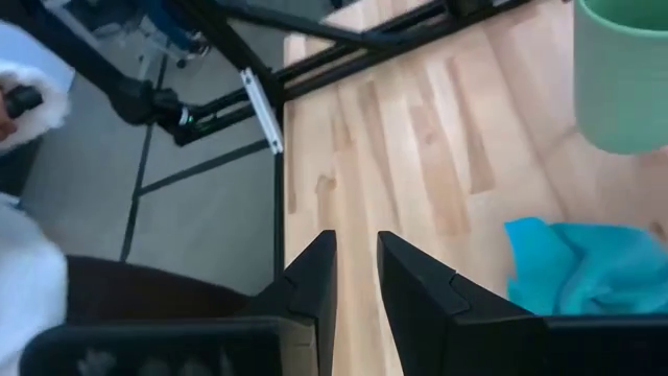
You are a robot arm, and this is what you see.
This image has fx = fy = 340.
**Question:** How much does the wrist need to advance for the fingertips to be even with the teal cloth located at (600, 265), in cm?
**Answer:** 15.4 centimeters

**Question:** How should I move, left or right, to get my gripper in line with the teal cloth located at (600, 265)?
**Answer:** right

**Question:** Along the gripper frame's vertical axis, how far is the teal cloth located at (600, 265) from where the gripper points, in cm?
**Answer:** 11.2 centimeters down

